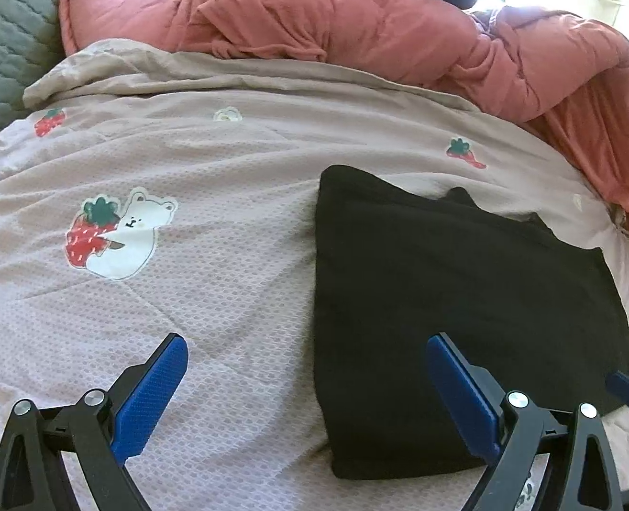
The spot at (368, 314) closer than the spot at (337, 425)?
=> No
Say whether the spot at (229, 498) sits closer to the lens than the spot at (401, 391) does.
=> Yes
closer one? the spot at (531, 232) / the spot at (331, 496)
Answer in a sentence.
=> Looking at the spot at (531, 232) and the spot at (331, 496), the camera sits closer to the spot at (331, 496).
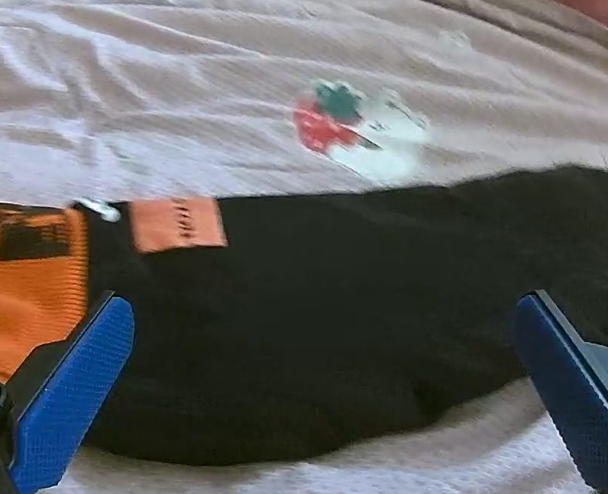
The spot at (488, 85) closer than the spot at (383, 285)?
=> No
Say whether the spot at (290, 17) sits closer to the lens than the spot at (50, 84) does.
=> No
closer one? the spot at (577, 1) / the spot at (217, 208)
Answer in a sentence.
=> Looking at the spot at (577, 1) and the spot at (217, 208), the camera sits closer to the spot at (217, 208).
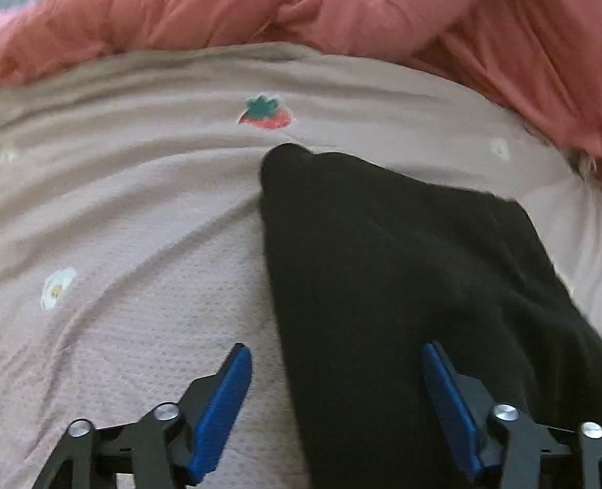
The spot at (444, 95) closer than the spot at (516, 363)?
=> No
Say whether the spot at (495, 50) sits closer to the lens than the spot at (235, 341) does.
=> No
closer one? the spot at (374, 208) / the spot at (551, 252)
Answer in a sentence.
=> Looking at the spot at (374, 208) and the spot at (551, 252), the camera sits closer to the spot at (374, 208).
